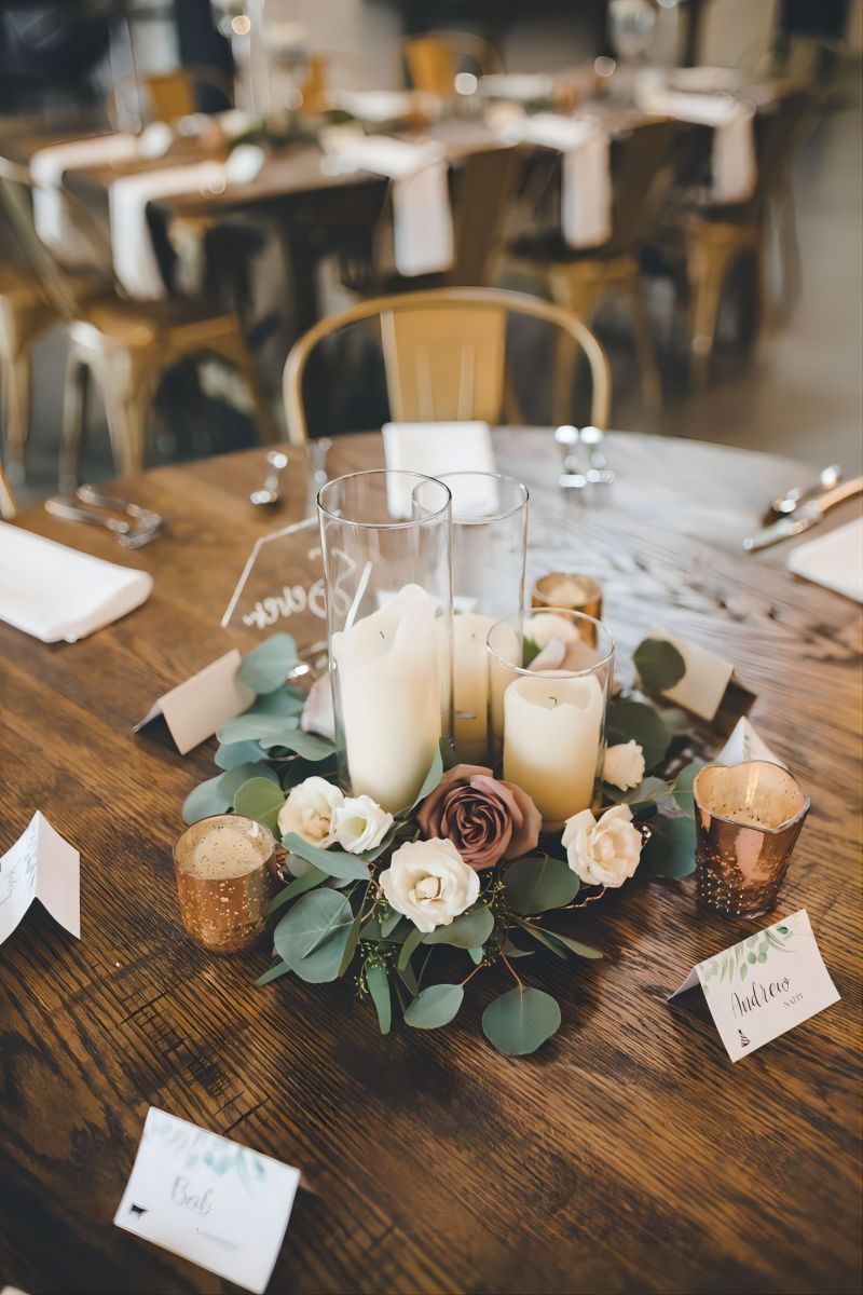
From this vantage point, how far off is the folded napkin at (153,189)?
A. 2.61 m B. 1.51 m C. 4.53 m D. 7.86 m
A. 2.61 m
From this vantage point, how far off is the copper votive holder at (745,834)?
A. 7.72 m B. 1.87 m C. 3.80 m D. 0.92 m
D. 0.92 m
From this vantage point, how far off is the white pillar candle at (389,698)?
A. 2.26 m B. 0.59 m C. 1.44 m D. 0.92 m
D. 0.92 m
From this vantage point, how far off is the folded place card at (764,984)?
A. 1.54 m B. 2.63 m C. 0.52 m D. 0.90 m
D. 0.90 m
